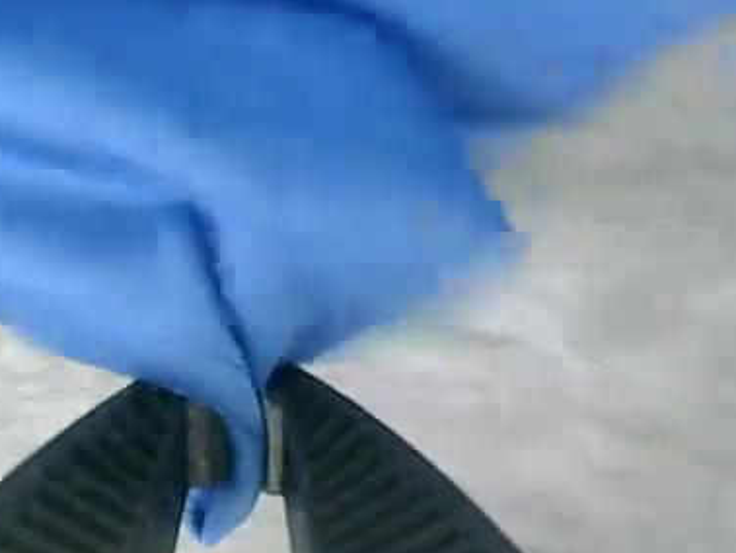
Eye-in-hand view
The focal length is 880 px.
[request] What's the as-the-crow-flies distance from point (63, 481) to point (625, 24)? Give it in metres.
[reply] 0.111
[request] Measure how much further back point (604, 493) is relative to point (63, 481). Give it in metres.
[reply] 0.114
[request] Checking: how far is point (606, 407) from my camera right now? Give it in metres.
[reply] 0.200
[request] Which of point (625, 24) and point (729, 466) is at the front, depth-wise?
[reply] point (625, 24)
[request] Tell me the distance from the viewpoint to point (71, 550). Give it in metres.
[reply] 0.090
[request] Under 0.1 m from the camera, point (561, 298)? True or false?
[reply] False.
